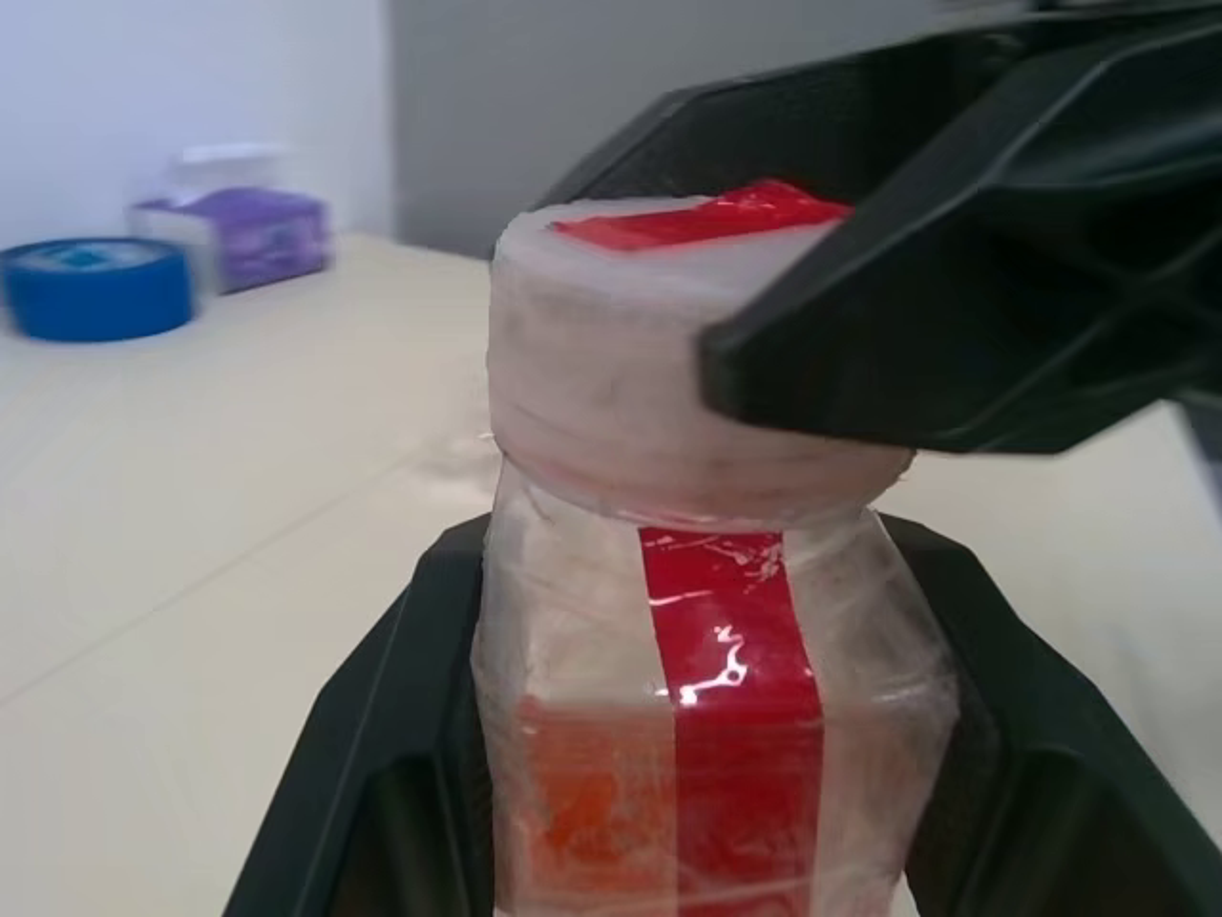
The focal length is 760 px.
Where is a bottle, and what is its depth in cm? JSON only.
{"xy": [718, 705], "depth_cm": 5.7}
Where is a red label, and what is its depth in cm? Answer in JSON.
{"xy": [770, 205], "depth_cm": 6.7}
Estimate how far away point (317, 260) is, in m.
0.655
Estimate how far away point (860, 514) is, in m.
0.067
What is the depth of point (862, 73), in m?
0.081
